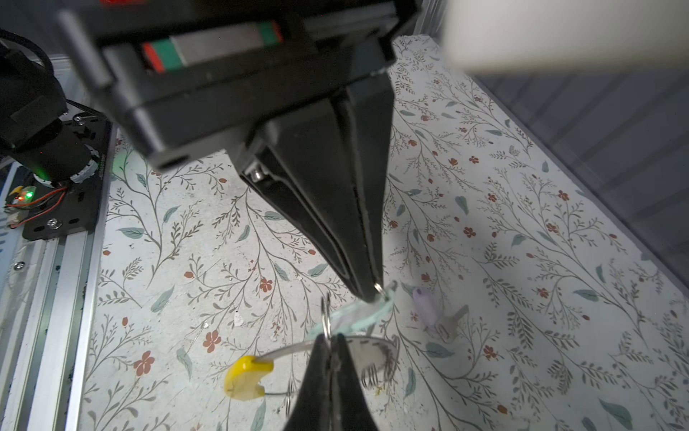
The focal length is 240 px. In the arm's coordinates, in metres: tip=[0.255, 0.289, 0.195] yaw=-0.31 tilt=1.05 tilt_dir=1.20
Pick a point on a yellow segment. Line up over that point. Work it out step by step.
Yellow segment: pixel (235, 383)
Spot straight below the gripper: (311, 368)
Error right in the image ~ -0.042 m
Error up in the image ~ -0.011 m
Image right, in the arm's axes = (cos(yaw), sin(yaw)) = (cos(-0.31), sin(-0.31)) = (0.952, -0.305)
Image up, in the arm's axes = (-sin(yaw), cos(yaw)) = (0.305, 0.952)
Move = error right * image right + error up * image up = -0.042 * (0.952, -0.305) + (-0.011) * (0.305, 0.952) = (-0.043, 0.002) m
Goal = tip + move = (0.255, 0.289) + (-0.043, 0.002) = (0.212, 0.291) m
Distance to move = sqrt((-0.043)**2 + 0.002**2) = 0.043 m
Lined up already (within 0.02 m)? 0.043 >= 0.02, so no
